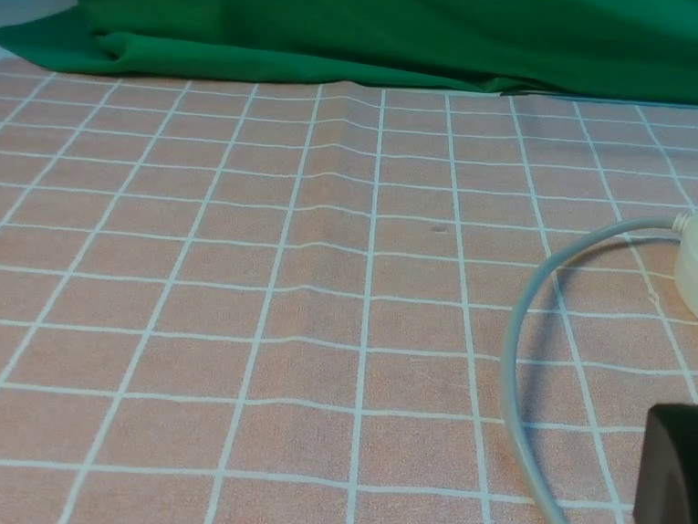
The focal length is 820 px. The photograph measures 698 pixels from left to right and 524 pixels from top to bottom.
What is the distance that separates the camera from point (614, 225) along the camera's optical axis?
455mm

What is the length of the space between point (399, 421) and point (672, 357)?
0.135 m

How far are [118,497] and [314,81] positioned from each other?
0.412 metres

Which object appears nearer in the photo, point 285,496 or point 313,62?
point 285,496

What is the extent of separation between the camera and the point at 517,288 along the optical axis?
1.367 ft

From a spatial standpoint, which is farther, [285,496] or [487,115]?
[487,115]

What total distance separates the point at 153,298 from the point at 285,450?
119 millimetres

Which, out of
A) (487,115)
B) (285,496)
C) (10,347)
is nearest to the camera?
(285,496)

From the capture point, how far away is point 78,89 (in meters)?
0.606

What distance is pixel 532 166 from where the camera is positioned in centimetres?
53.5

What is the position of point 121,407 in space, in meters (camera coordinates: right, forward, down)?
(-0.090, 0.335, 0.058)

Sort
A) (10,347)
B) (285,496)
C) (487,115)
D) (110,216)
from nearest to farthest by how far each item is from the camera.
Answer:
1. (285,496)
2. (10,347)
3. (110,216)
4. (487,115)

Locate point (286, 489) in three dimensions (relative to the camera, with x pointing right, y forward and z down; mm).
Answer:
(-23, 301, 83)

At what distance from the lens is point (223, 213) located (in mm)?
467

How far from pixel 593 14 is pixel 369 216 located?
262mm

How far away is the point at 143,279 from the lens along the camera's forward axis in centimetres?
40.9

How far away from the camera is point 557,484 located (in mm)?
307

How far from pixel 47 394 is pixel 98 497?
0.062 meters

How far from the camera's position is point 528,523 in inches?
11.46

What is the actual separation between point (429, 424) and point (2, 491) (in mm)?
158

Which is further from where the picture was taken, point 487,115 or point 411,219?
point 487,115

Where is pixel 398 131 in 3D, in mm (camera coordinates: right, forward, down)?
(34, 573, -92)

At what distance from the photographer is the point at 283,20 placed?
0.631 m
